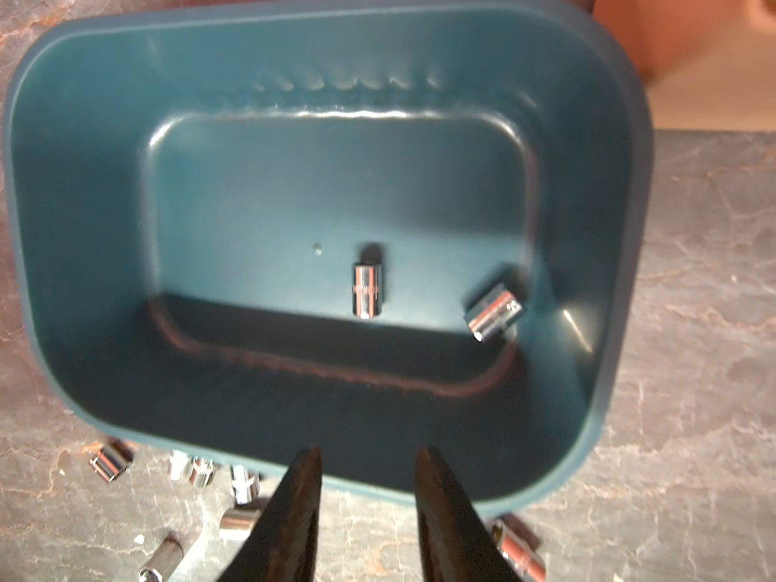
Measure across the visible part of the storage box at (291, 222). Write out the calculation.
Physical span ≈ 24.5 cm
Endpoints: (4, 172), (634, 283)
Apparent span = √((634 − 4)² + (283 − 172)²) = 640 px
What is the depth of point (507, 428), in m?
0.145
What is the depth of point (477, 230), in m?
0.166
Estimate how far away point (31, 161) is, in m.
0.150
